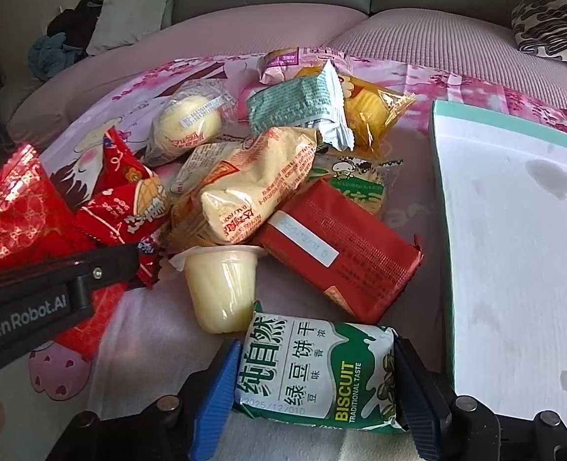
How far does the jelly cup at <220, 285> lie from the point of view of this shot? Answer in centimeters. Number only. 13.2
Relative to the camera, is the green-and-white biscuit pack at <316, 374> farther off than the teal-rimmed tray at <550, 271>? No
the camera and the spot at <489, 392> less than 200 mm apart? Yes
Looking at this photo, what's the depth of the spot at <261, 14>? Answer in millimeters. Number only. 666
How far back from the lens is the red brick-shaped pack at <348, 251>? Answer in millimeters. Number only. 127
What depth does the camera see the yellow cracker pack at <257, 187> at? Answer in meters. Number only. 0.141
